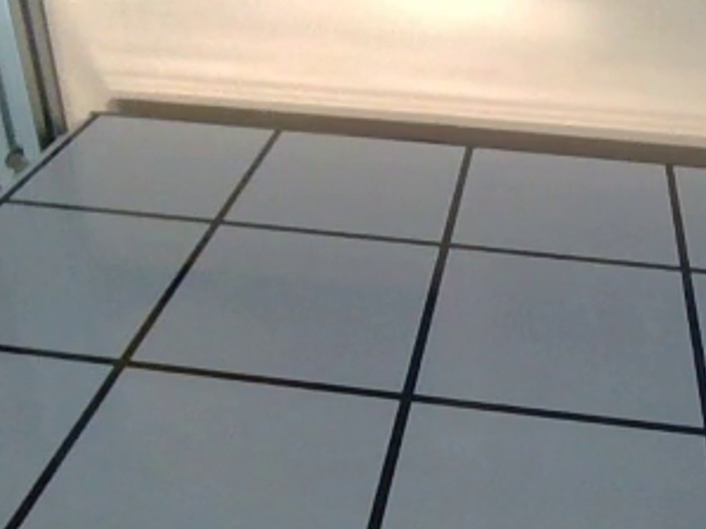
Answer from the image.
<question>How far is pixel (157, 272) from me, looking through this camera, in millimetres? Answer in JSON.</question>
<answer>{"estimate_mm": 379}</answer>
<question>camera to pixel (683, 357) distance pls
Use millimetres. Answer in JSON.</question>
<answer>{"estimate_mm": 325}</answer>
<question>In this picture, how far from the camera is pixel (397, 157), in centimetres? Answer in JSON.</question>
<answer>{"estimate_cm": 46.5}</answer>
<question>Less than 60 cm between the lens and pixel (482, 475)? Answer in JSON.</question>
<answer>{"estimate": true}</answer>
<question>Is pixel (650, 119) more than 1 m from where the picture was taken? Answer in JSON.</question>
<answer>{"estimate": false}</answer>
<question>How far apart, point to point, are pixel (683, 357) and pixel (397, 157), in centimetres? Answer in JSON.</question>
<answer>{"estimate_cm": 19.1}</answer>
